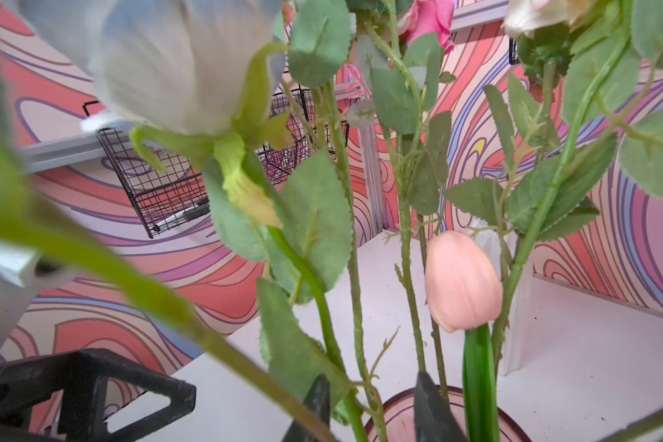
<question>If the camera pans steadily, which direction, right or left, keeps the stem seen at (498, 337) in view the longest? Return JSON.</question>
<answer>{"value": "right"}</answer>
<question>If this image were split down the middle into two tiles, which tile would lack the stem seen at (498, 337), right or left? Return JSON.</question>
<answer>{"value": "left"}</answer>
